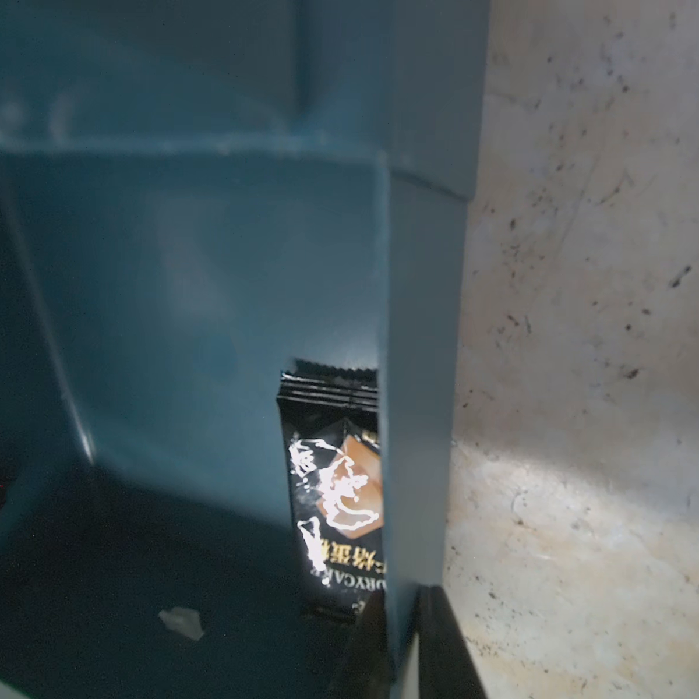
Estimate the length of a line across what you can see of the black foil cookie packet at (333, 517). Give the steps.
Actual span ≈ 8.2 cm
Endpoints: (325, 366), (339, 617)
Span in the image = √((339 - 325)² + (617 - 366)²) = 251 px
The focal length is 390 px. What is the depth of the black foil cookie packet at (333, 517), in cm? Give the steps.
Distance from the camera = focal length · actual span / span in the image = 390 · 8.2 / 251 = 12.7 cm
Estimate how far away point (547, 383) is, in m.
0.111
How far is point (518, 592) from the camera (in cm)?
13.5
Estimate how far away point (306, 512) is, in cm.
12.7
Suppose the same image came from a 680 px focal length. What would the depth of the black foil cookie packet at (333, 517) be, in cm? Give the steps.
Distance from the camera = focal length · actual span / span in the image = 680 · 8.2 / 251 = 22.2 cm
